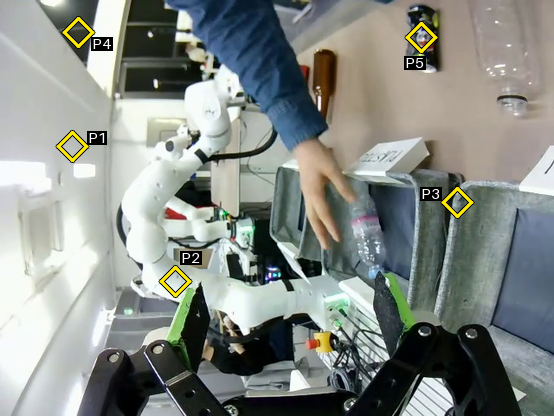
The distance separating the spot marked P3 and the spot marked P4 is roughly 604 cm.
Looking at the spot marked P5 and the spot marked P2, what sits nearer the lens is the spot marked P5.
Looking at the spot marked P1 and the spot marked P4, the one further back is the spot marked P4.
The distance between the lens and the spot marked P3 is 31 cm.
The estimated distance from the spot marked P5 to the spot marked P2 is 78 cm.
